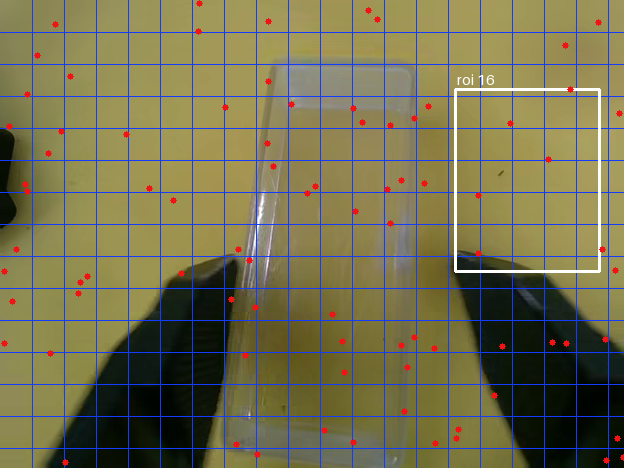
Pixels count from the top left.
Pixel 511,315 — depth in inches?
That's 2.9 inches.
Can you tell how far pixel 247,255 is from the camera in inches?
The depth is 4.2 inches.
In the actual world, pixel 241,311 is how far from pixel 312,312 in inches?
~0.9 inches
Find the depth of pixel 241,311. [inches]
It's roughly 4.2 inches from the lens.
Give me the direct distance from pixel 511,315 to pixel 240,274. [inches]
About 2.7 inches.
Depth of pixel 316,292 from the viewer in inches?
Pixel 316,292 sits about 4.0 inches away.
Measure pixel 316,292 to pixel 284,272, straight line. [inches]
I'd say 0.4 inches.
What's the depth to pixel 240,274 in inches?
Looks like 4.3 inches.
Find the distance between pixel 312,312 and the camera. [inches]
It's roughly 3.9 inches from the lens.
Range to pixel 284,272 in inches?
4.1 inches from the camera.
